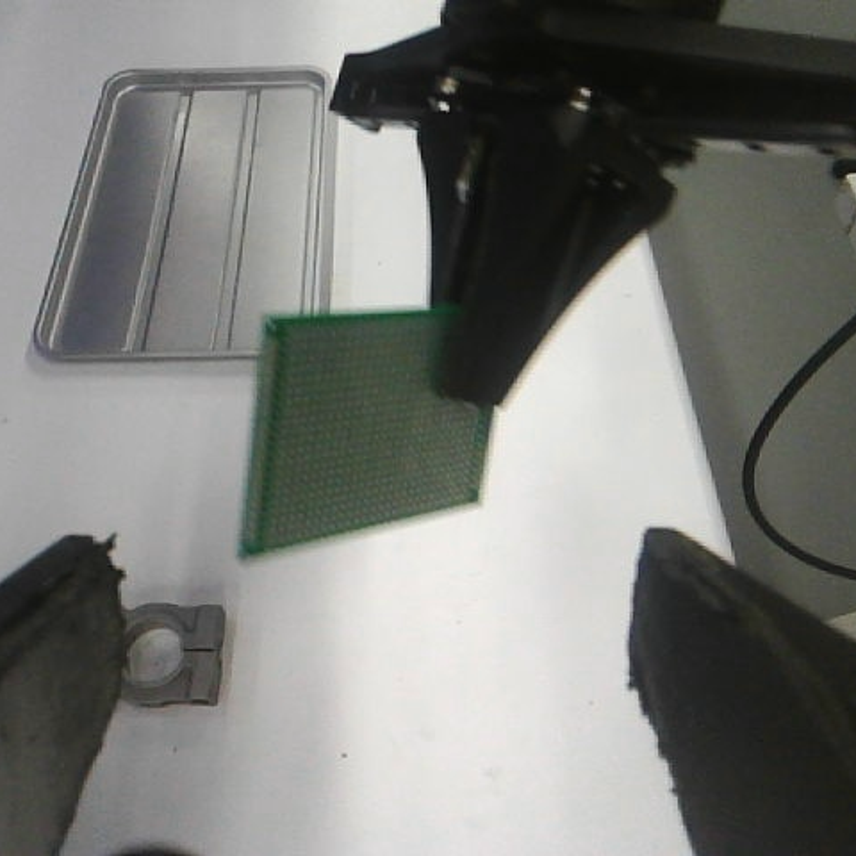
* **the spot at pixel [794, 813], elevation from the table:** 10.7 inches
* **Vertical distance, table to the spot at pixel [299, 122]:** 0.0 inches
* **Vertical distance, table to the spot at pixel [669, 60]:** 9.4 inches
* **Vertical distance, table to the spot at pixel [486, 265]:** 7.7 inches
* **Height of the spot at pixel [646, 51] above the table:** 9.4 inches
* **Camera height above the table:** 14.1 inches
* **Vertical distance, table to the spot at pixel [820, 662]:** 11.1 inches
